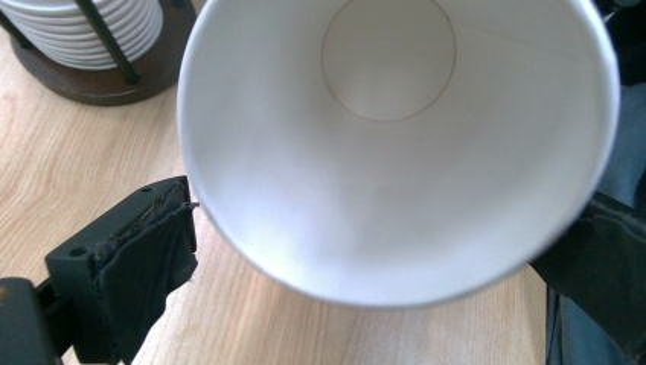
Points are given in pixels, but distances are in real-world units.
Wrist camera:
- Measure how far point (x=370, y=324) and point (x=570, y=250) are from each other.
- roughly 0.139 meters
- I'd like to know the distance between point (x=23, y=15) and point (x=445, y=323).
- roughly 0.273 meters
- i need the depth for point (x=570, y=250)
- roughly 0.067 meters
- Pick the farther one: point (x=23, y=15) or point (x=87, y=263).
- point (x=23, y=15)
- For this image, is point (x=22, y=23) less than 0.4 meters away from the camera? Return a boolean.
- true
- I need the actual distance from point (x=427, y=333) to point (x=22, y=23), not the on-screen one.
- roughly 0.271 meters
